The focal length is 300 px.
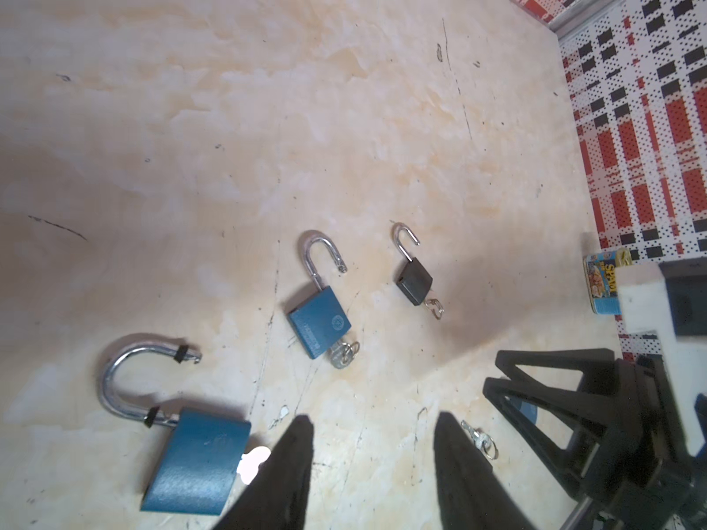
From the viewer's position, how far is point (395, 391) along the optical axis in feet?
0.83

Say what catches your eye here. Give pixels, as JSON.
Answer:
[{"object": "loose key", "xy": [477, 437]}]

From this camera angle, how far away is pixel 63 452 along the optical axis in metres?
0.15

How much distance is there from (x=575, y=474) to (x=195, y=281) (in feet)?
0.86

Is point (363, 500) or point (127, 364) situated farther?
point (363, 500)

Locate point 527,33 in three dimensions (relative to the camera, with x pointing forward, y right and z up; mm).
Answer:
(485, 296, 368)

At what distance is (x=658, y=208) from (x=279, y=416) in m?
0.70

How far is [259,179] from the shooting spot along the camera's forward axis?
0.22m

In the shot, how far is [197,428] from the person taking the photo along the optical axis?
16.8 cm

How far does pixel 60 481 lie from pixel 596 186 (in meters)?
0.80

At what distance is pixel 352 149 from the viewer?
0.868ft

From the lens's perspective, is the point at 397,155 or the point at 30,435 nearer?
the point at 30,435

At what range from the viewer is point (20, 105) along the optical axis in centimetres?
16.2

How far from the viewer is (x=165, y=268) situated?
183mm

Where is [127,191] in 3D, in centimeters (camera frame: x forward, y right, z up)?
(17.9, -12.8, 3.9)

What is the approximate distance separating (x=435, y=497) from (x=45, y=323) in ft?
0.97

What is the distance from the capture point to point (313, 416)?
0.21 metres

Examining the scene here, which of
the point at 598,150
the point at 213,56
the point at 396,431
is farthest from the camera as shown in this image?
the point at 598,150
